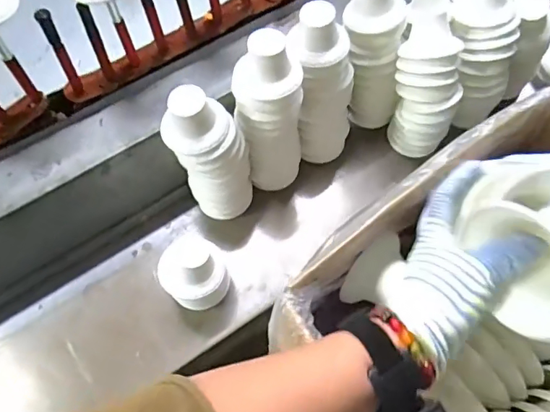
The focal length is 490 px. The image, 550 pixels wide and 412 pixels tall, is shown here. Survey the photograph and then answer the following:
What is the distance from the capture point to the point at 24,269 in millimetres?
813

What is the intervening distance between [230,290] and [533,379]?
489mm

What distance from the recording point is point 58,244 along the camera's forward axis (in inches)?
32.40

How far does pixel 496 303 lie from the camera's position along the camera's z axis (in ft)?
1.195

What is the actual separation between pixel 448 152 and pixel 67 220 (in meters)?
0.585

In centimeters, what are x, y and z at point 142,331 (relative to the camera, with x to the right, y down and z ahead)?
(-21.3, 20.2, 79.4)

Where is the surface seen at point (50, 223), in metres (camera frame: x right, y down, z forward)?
(-0.347, 0.027, 0.766)

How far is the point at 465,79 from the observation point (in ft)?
2.668

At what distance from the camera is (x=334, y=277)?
493mm

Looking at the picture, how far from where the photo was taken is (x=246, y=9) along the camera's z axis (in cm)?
83.4

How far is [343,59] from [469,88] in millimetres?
233

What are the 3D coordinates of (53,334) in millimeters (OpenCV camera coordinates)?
(-356, 207, 795)

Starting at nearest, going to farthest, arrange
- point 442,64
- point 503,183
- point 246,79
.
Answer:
point 503,183, point 246,79, point 442,64

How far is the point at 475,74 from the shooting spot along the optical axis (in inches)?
31.93

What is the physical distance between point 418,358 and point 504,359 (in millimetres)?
168

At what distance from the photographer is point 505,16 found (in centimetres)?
78.1

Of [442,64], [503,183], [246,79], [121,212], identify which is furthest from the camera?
[121,212]

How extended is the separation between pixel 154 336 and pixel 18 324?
0.222 meters

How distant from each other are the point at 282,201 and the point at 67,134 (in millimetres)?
380

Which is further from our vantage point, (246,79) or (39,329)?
(39,329)

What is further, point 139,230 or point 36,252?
point 139,230

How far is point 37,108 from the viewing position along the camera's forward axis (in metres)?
0.747

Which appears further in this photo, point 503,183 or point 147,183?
point 147,183
